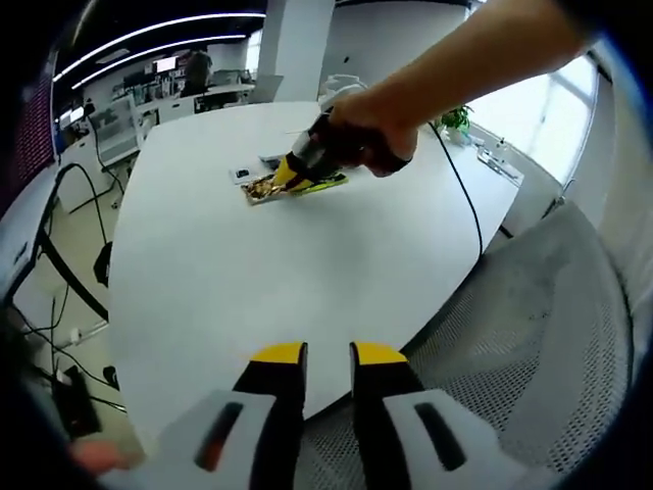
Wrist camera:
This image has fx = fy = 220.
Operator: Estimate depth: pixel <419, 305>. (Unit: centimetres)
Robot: 22.4 centimetres
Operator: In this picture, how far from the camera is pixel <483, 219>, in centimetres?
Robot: 40.2 centimetres
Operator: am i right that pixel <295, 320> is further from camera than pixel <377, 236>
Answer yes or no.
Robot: No
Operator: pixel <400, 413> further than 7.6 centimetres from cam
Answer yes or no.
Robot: No
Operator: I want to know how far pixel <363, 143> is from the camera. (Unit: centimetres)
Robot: 23.9 centimetres
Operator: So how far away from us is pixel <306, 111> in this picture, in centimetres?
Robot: 82.8 centimetres
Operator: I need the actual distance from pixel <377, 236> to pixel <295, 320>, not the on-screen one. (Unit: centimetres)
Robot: 16.4 centimetres
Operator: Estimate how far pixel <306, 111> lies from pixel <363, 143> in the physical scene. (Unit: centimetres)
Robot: 76.9 centimetres
